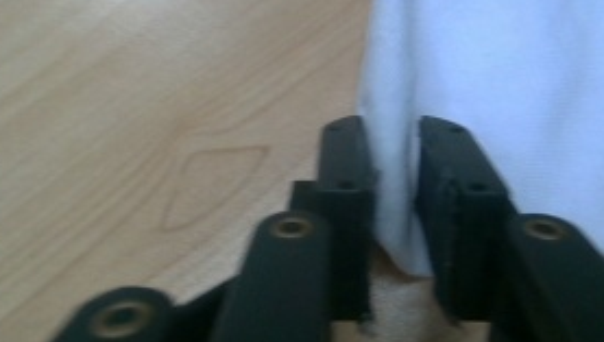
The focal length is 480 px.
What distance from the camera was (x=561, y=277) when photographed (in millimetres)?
59

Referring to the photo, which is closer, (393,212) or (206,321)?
(206,321)

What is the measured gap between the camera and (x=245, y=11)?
0.138 metres

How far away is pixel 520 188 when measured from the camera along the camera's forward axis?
97 millimetres

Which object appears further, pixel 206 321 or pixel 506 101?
pixel 506 101

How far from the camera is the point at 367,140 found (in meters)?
0.100

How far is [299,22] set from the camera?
134mm

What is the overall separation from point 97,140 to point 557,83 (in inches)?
4.51

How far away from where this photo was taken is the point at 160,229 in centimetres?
11.7

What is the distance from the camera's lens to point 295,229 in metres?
0.076

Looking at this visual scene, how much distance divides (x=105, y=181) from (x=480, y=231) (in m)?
0.091

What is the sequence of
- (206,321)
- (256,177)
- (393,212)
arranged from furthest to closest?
(256,177), (393,212), (206,321)

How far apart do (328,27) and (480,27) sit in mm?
42

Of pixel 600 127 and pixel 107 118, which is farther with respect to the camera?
pixel 107 118

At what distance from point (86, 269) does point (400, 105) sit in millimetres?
81

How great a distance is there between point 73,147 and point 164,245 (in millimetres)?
37

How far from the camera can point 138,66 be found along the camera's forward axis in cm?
13.5

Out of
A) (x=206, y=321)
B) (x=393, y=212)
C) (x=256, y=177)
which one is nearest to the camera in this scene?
(x=206, y=321)

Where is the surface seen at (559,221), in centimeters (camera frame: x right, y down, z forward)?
(4.1, 0.8, 7.1)

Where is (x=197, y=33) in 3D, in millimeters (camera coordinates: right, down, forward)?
(-29, -38, 137)

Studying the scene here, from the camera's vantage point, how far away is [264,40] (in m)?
0.133

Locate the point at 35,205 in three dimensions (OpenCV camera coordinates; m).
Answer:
(-0.064, 0.009, 0.123)

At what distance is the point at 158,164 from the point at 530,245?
9.1cm
